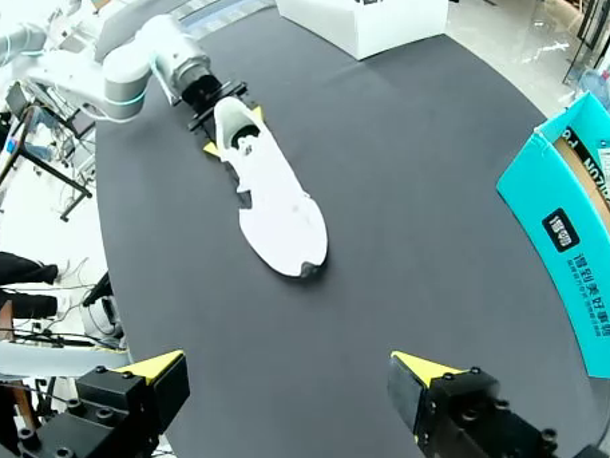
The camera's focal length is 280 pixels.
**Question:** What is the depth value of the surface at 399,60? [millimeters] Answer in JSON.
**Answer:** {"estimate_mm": 529}

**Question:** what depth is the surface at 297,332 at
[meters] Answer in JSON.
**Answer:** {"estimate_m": 0.366}

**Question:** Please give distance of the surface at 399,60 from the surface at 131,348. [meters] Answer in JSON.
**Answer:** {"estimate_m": 0.797}

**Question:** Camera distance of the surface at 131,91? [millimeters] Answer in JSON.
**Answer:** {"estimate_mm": 442}

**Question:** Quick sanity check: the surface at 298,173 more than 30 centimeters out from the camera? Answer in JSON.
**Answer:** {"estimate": true}

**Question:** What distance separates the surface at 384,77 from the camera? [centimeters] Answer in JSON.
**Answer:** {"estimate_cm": 51.3}

